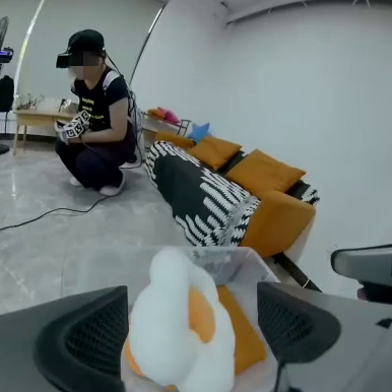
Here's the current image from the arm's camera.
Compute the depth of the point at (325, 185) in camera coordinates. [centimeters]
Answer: Approx. 92 cm
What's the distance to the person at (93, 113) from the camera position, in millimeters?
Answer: Approx. 794 mm
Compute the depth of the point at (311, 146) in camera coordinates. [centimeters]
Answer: Approx. 102 cm
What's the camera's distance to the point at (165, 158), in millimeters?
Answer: Approx. 1444 mm
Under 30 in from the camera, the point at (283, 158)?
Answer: No
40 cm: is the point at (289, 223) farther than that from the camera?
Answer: Yes
